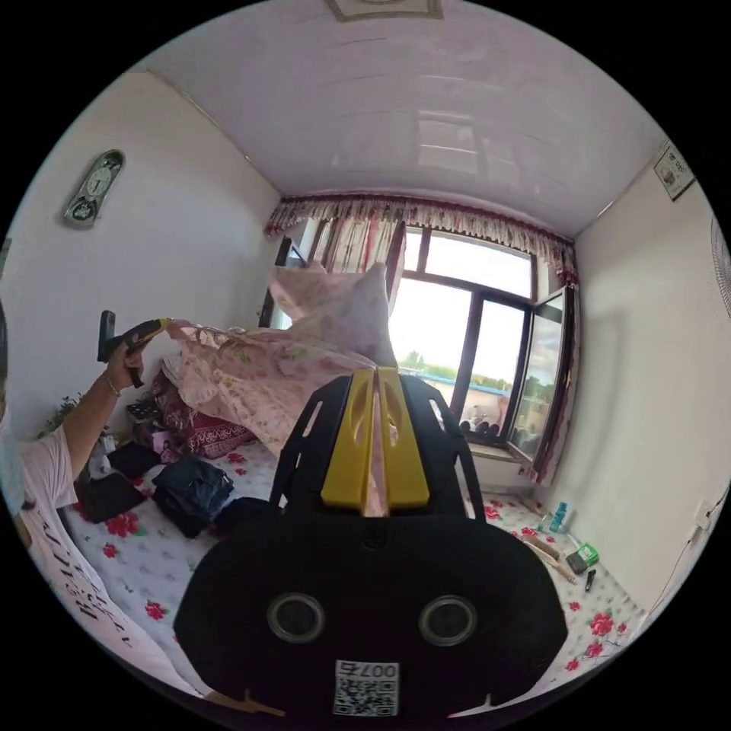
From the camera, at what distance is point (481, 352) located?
181.8 centimetres

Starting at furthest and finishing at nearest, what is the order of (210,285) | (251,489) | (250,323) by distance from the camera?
(250,323), (210,285), (251,489)

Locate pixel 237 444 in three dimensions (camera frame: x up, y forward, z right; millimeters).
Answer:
(-559, 1481, -1024)

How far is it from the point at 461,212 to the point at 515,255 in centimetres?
74.2

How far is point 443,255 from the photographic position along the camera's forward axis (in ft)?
6.040

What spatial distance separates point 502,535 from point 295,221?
2386 mm

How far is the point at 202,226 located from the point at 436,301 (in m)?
2.116

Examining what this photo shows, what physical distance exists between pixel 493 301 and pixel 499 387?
2.696 feet

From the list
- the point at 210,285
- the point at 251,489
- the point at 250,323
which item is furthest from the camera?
the point at 250,323

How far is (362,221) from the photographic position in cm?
167.3

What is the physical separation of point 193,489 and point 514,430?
7.913ft

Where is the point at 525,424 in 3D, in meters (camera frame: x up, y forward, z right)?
(-0.452, 1.585, 1.419)

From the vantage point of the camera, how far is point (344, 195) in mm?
1647

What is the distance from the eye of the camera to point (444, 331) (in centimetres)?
186.0

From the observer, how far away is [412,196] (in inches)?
61.90

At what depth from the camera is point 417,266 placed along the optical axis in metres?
1.878

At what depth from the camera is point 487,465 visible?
154.3cm

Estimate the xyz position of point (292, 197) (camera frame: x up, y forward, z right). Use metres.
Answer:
(1.851, 1.731, -0.784)

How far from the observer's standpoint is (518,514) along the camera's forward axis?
1.208 metres

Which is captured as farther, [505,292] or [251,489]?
[505,292]

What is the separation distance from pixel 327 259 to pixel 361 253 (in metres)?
0.306

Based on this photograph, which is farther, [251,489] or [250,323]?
[250,323]
